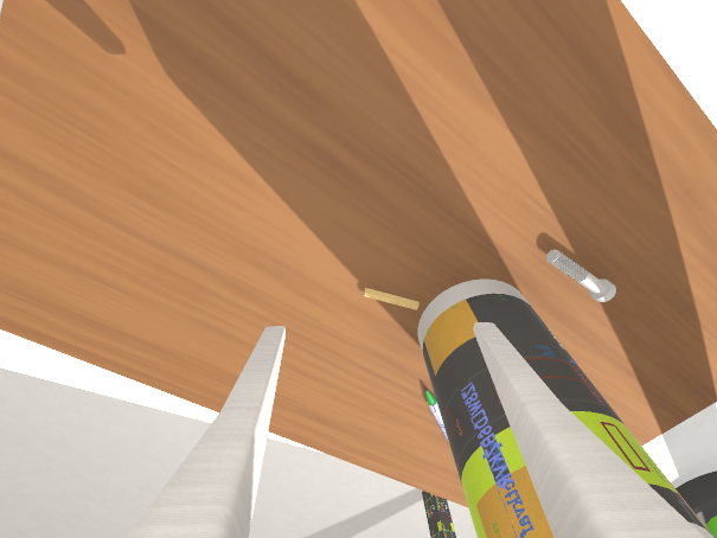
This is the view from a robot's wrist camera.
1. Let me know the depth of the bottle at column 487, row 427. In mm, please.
About 139 millimeters from the camera.
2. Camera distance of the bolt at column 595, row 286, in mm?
Close to 204 millimeters.
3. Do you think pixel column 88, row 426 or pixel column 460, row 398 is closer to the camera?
The closer one is pixel column 460, row 398.
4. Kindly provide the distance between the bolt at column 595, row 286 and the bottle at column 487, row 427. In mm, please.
The distance is about 116 millimeters.
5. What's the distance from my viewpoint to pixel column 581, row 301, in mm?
Depth: 222 millimeters.
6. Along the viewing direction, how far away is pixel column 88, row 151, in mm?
It's 163 millimeters away.
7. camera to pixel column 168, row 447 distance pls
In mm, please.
I'd say 1536 millimeters.
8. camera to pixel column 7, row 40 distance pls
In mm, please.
That's 142 millimeters.
